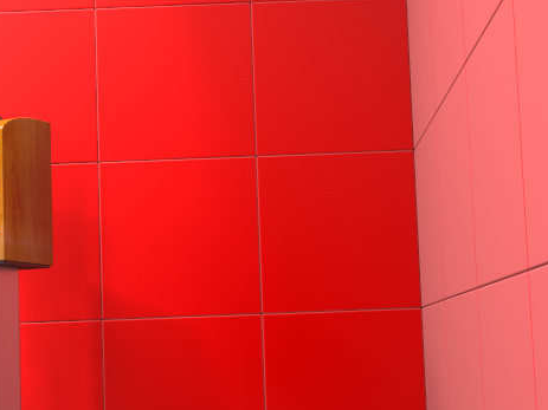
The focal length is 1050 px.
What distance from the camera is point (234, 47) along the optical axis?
338 cm

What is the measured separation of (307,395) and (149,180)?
0.84 meters

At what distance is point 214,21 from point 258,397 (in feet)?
3.95

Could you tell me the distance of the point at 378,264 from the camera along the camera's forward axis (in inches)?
129

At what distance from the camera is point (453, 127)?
8.26 ft

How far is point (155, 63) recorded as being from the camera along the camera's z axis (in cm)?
338

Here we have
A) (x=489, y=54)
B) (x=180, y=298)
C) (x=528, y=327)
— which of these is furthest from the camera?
(x=180, y=298)

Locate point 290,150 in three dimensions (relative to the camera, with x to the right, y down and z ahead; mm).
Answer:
(53, -171, 3333)

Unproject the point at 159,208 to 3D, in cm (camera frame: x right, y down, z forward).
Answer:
(-36, 1, 332)

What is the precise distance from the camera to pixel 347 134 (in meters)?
3.34

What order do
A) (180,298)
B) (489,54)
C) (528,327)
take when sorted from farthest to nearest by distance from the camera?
1. (180,298)
2. (489,54)
3. (528,327)

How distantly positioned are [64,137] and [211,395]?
0.94 metres

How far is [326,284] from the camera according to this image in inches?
129

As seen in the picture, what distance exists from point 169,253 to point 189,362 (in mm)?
346

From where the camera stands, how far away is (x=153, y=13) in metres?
3.40

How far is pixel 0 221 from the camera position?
273 centimetres

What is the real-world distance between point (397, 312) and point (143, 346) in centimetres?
80

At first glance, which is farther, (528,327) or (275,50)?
(275,50)

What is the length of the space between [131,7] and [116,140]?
433mm

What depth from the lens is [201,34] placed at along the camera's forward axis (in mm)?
3392

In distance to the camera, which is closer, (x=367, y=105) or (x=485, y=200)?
(x=485, y=200)

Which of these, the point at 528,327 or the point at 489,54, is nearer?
the point at 528,327

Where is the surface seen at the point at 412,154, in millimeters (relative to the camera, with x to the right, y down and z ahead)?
(438, -160, 3325)
